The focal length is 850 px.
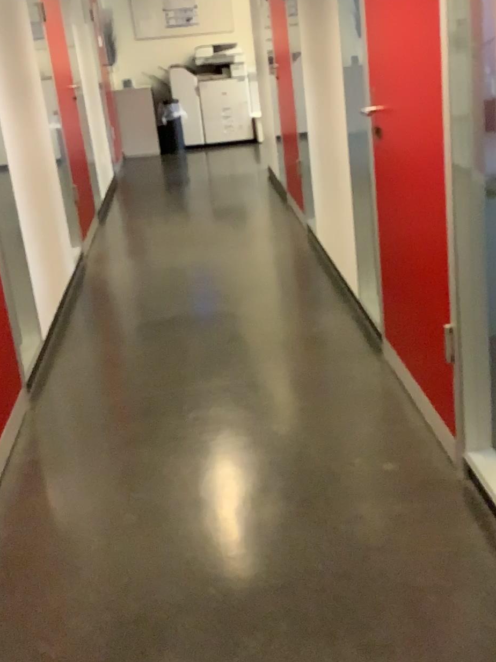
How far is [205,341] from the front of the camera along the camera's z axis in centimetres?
397

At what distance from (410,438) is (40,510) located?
4.08 feet

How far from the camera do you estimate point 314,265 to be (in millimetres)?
4952

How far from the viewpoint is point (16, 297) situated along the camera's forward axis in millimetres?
3533

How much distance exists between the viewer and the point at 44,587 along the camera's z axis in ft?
7.86

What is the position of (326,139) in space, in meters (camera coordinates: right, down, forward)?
(0.42, -1.01, 4.42)

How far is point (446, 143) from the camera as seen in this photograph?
242 cm

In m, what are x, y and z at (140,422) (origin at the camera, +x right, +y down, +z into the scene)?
(-0.40, 0.34, 3.27)

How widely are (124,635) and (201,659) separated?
223 millimetres

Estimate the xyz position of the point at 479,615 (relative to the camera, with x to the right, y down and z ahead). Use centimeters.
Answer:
(56, 69, 208)

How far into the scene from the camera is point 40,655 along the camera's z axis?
214 centimetres

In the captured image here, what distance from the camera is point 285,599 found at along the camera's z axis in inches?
87.9

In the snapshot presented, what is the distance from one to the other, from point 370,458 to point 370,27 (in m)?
1.50

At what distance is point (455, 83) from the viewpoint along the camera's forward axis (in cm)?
230

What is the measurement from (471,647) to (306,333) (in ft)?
6.86

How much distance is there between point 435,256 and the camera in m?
2.66

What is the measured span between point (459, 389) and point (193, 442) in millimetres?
970

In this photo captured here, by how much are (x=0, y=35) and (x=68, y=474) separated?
79.3 inches
